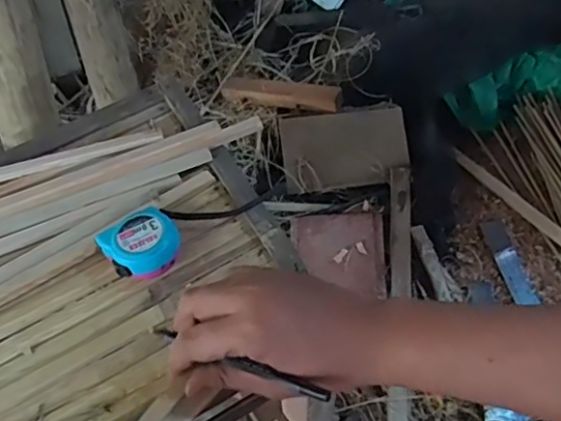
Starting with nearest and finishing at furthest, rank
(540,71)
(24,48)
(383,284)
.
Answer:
(24,48), (383,284), (540,71)

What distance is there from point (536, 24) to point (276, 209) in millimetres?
530

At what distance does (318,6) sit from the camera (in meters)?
1.031

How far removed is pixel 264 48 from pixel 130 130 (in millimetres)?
500

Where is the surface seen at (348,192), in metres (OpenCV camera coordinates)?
(0.109, -0.029, 0.950)

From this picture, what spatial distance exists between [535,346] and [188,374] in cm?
21.9

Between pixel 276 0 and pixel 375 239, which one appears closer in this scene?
pixel 375 239

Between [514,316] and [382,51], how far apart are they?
69.6 centimetres

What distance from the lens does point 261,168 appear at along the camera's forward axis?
3.100 feet

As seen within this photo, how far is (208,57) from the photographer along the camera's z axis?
1045 mm

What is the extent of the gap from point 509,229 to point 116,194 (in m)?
0.616

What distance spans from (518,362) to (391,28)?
735 millimetres

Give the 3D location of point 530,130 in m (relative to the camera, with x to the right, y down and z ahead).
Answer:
(0.412, -0.131, 0.969)

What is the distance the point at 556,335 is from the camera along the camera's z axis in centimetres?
32.6

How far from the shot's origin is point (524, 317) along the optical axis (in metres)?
0.339

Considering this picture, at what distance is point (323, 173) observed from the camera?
3.098 feet

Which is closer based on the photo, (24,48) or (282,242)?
(282,242)

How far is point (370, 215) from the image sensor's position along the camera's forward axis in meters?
0.889

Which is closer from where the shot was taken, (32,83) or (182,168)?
(182,168)

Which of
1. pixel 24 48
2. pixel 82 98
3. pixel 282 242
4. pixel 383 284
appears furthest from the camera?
pixel 82 98

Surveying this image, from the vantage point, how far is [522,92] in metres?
0.996

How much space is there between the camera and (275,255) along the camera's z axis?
1.664ft

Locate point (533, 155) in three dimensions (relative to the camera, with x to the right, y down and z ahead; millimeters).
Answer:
(410, -88, 953)
